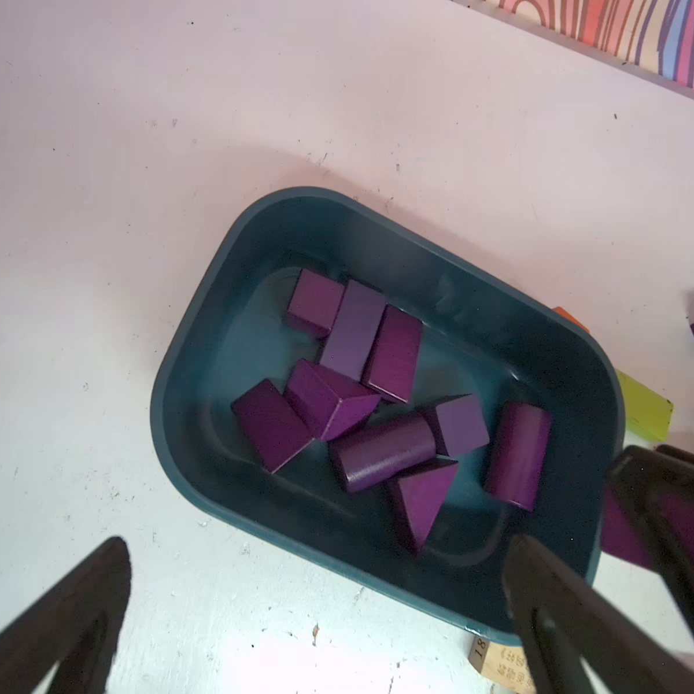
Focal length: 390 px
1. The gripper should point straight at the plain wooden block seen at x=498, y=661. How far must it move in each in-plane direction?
Right by 11.0cm and down by 18.2cm
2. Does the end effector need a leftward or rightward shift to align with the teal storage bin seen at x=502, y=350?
Right
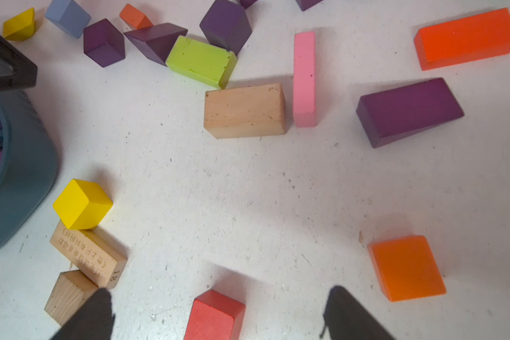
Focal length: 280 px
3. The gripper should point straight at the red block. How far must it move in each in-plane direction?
Left by 0.2cm and down by 8.9cm
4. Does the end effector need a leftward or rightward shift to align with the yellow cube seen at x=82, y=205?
Left
